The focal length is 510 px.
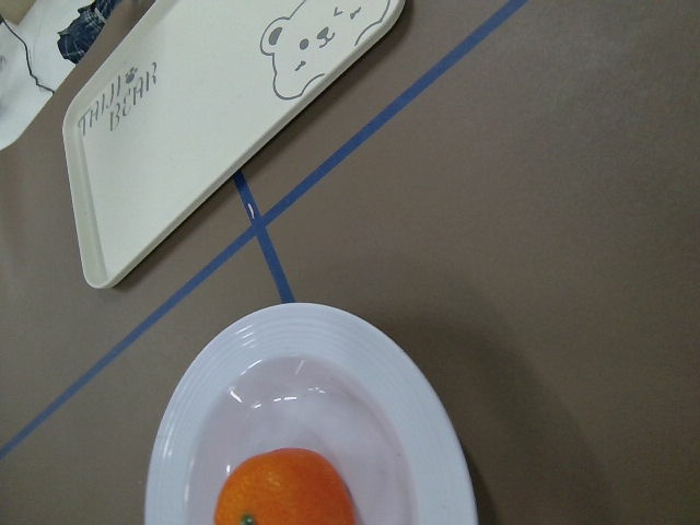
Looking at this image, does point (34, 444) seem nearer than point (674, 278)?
No

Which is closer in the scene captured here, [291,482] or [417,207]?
[291,482]

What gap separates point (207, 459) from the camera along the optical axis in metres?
0.317

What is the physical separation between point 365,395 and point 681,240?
6.65 inches

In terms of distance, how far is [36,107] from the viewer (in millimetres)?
929

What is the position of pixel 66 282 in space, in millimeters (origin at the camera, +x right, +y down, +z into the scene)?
(-290, 22, 513)

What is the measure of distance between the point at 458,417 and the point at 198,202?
0.267 meters

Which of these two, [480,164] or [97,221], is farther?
[97,221]

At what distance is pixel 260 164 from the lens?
396 mm

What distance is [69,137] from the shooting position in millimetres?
570

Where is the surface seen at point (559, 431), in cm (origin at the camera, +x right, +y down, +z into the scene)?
(9.8, 8.1, 23.9)

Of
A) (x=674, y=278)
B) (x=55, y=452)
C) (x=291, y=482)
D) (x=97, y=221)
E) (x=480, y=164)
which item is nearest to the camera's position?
(x=674, y=278)

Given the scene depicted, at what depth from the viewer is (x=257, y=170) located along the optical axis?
39.7cm

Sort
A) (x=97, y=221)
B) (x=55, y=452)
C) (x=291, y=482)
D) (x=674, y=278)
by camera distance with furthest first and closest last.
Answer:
(x=97, y=221) → (x=55, y=452) → (x=291, y=482) → (x=674, y=278)

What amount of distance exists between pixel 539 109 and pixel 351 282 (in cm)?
15.0

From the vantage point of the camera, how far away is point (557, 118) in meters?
0.276

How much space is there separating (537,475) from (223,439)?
0.610 feet

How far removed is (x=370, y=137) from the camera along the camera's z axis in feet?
1.126

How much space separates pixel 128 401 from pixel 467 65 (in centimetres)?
36.3

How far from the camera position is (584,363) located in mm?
240

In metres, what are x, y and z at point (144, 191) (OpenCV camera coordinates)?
(-0.193, -0.065, 0.472)

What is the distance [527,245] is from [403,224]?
0.253 ft

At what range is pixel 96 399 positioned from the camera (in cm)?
43.9
